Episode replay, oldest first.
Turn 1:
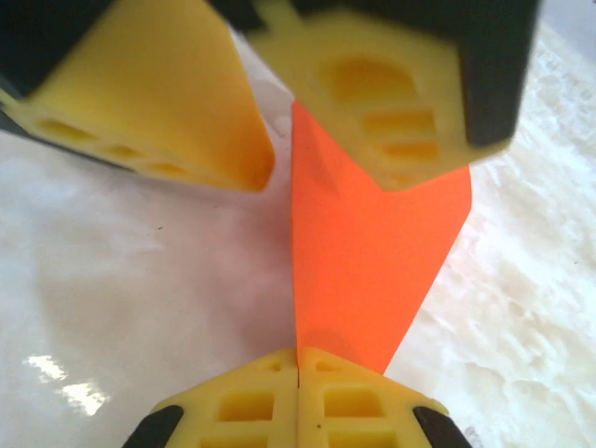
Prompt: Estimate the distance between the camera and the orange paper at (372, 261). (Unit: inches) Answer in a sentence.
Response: Relative to the camera, the orange paper at (372, 261) sits at a depth of 5.5in.

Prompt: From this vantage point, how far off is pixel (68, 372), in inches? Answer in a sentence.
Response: From where the picture was taken, pixel (68, 372) is about 3.5in away.

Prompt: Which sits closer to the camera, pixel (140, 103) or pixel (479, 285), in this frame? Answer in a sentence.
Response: In this photo, of pixel (140, 103) and pixel (479, 285), the one closer to the camera is pixel (140, 103).

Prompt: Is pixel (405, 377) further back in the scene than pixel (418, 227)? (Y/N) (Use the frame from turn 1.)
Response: N

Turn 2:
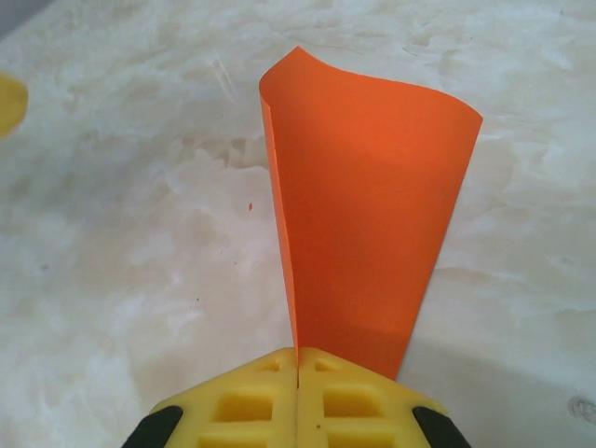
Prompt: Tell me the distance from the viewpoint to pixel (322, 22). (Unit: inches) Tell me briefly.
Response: Pixel (322, 22) has a depth from the camera of 9.8in.

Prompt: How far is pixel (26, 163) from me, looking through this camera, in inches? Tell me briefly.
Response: The scene depth at pixel (26, 163) is 10.1in.

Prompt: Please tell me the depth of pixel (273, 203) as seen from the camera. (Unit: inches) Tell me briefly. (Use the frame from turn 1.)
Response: The camera sees pixel (273, 203) at a depth of 5.6in.

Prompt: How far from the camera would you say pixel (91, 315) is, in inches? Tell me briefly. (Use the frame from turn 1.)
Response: The distance from the camera to pixel (91, 315) is 3.9in.

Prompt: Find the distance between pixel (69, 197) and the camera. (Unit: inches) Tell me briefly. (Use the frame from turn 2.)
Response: Measured from the camera, pixel (69, 197) is 8.5in away.

